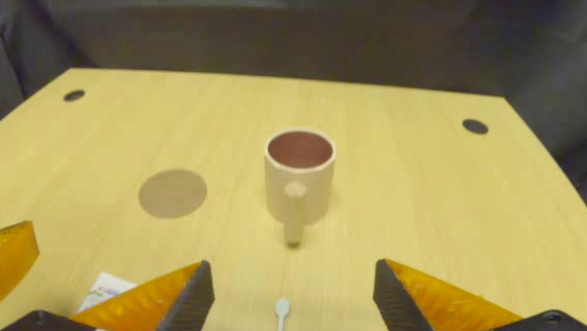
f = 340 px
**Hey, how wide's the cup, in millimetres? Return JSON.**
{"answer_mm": 68}

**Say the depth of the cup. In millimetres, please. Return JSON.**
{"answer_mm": 400}

